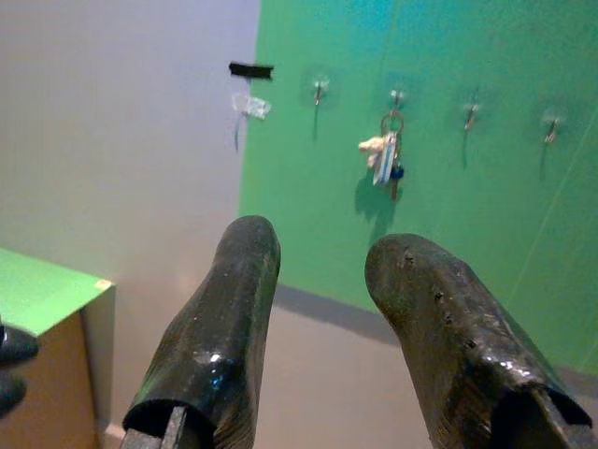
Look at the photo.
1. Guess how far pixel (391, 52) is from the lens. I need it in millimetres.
roughly 454 millimetres
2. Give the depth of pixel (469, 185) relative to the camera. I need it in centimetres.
roughly 47.0 centimetres
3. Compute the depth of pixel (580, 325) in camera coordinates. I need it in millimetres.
roughly 484 millimetres
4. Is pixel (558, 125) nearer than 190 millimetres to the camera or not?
no
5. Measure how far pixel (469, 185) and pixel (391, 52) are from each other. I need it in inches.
roughly 7.5 inches
